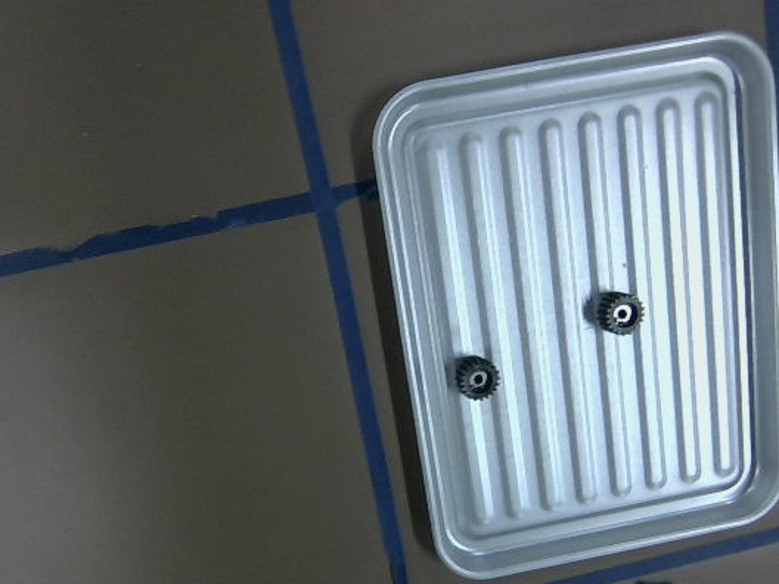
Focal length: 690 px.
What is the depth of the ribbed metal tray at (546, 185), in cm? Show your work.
Physical size ≈ 26.2 cm
Opposite edges: (563, 59), (640, 544)
Size in the image = √((640 - 563)² + (544 - 59)²) = 491 px
Depth = focal length × physical size / size in the image = 690 × 26.2 / 491 = 36.8 cm
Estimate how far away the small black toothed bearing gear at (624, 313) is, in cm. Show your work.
Physical size ≈ 2.4 cm
Opposite edges: (596, 313), (644, 313)
Size in the image = 644 - 596 = 48 px
Depth = focal length × physical size / size in the image = 690 × 2.4 / 48 = 34.5 cm
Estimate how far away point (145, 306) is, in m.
0.342
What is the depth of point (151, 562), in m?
0.371
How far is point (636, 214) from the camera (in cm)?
35.3
